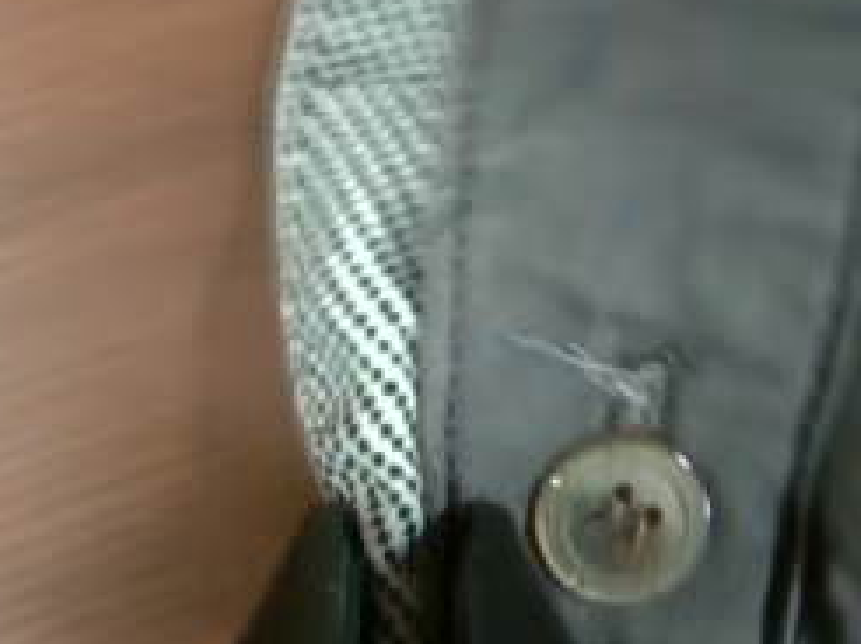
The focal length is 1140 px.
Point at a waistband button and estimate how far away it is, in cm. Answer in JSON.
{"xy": [624, 509], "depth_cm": 11.1}
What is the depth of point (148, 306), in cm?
10.3
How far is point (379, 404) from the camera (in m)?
0.105
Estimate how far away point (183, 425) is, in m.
0.104
